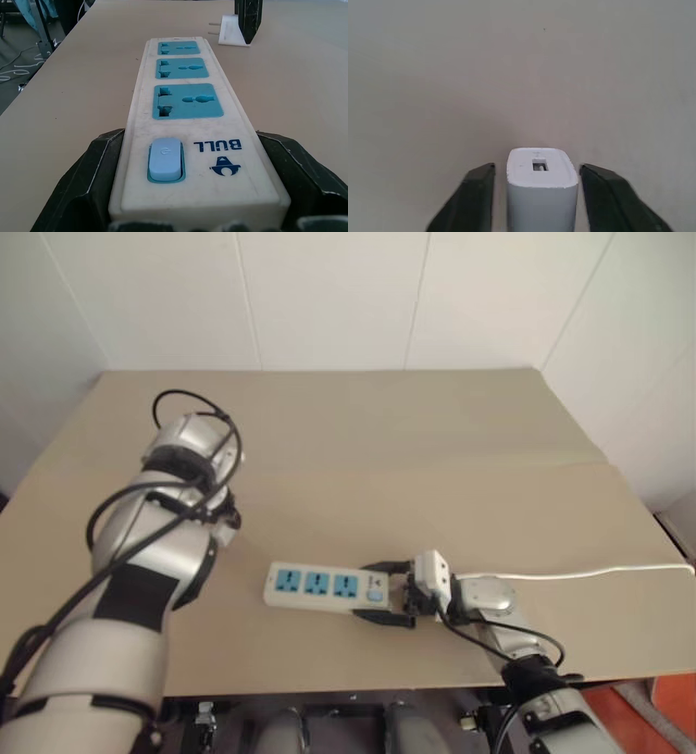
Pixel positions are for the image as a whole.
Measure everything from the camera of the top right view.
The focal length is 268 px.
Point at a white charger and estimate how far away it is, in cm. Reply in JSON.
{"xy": [542, 218], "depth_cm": 8.7}
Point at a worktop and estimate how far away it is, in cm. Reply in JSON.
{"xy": [497, 70], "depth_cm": 10.7}
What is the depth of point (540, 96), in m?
0.109
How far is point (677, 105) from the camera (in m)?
0.109
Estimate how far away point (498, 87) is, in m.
0.108
